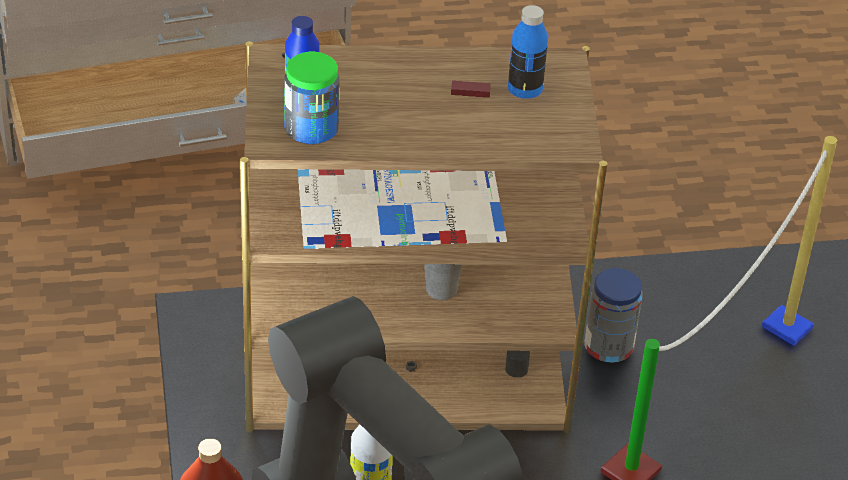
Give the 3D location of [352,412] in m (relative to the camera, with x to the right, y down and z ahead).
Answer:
(-0.092, 0.222, 2.656)

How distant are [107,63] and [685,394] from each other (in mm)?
1757

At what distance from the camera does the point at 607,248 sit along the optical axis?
14.823 feet

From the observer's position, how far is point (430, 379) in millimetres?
3296

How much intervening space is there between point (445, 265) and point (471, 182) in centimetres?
13.1

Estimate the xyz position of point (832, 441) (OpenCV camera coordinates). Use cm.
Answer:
(64.6, 31.9, 325.8)

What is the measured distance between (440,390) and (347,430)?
0.542 feet

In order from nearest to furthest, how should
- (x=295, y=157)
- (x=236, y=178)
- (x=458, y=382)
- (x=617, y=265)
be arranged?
(x=295, y=157), (x=458, y=382), (x=617, y=265), (x=236, y=178)

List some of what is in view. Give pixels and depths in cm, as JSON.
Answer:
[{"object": "jar", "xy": [311, 98], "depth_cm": 281.1}]

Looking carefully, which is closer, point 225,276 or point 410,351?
point 410,351

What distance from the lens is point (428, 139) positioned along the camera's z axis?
2.89 m

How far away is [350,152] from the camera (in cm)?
286.5

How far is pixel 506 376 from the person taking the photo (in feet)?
10.85

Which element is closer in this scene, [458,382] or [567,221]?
[567,221]

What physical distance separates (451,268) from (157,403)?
1193mm

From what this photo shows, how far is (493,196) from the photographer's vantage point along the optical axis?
3082mm

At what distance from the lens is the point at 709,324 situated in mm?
3438

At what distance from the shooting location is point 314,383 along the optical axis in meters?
2.63
